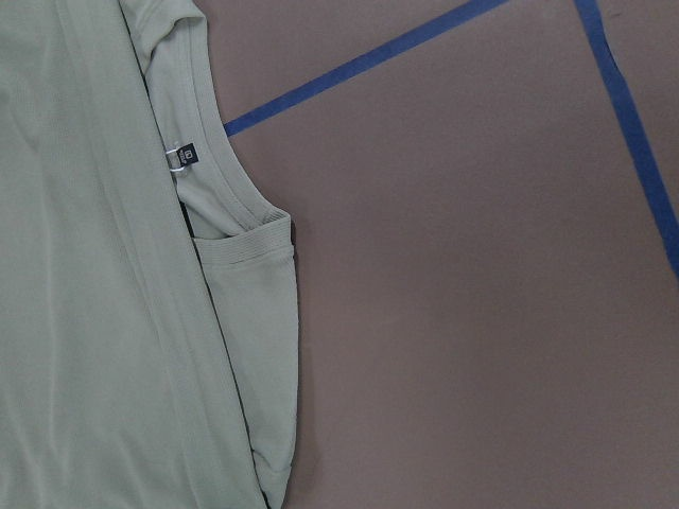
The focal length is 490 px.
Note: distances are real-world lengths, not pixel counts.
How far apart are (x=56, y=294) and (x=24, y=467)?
0.523 ft

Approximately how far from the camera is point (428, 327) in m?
0.299

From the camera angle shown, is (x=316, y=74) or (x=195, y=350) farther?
(x=195, y=350)

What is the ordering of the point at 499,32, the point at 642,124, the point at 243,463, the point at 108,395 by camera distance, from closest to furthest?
1. the point at 642,124
2. the point at 499,32
3. the point at 243,463
4. the point at 108,395

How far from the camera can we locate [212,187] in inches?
13.55

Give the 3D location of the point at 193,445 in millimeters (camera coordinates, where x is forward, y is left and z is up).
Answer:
(357, 107, -141)

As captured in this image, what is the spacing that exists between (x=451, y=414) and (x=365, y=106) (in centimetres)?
19.6

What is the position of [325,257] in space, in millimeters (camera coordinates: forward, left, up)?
(318, 10, -3)

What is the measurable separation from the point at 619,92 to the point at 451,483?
9.50 inches

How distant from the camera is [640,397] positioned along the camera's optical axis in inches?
10.36

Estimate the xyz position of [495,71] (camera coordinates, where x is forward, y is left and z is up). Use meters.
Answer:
(0.282, -0.089, 0.105)

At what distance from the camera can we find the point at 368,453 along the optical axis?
314 mm

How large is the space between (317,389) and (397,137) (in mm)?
171

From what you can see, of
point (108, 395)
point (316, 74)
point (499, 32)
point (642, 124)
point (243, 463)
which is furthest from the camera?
point (108, 395)

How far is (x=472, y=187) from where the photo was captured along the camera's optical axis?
0.289m

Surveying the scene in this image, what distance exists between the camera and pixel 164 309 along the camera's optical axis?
1.198 feet

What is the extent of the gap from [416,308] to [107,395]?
0.259 m

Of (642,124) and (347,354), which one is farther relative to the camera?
(347,354)

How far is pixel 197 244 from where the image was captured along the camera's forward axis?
1.149ft

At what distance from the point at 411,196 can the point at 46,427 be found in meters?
0.362

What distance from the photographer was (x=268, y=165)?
328 mm

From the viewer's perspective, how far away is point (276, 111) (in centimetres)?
32.5
